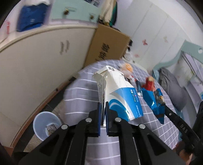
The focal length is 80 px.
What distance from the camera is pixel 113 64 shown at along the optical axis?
1.164 feet

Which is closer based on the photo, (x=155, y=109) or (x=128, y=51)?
(x=155, y=109)

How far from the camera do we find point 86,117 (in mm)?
151

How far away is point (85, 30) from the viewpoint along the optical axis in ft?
2.266

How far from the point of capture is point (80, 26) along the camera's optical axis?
57.6cm

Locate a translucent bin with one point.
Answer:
[46, 125]

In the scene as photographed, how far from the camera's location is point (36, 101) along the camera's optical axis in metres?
0.555

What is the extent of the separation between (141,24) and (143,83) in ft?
4.872

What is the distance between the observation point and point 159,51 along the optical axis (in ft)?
3.914

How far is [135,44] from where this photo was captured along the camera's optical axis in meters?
1.350

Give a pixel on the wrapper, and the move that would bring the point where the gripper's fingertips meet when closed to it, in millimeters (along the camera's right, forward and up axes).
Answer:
(152, 100), offset (120, 26, -2)

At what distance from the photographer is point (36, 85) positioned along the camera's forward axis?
0.488 metres

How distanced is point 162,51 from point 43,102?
2200mm

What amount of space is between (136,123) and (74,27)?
0.787 meters

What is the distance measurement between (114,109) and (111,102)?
0.014 m

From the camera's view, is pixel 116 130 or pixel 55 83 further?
pixel 55 83

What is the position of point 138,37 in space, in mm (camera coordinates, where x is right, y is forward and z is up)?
(724, 1238, 952)

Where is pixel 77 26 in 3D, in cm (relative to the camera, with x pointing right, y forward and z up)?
(-23.0, 54.2, 53.8)

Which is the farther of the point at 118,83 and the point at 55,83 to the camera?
the point at 55,83

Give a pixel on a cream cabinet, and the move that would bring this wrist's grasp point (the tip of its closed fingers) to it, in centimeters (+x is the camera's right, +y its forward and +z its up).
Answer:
(38, 63), offset (-46.1, 27.3, 19.0)
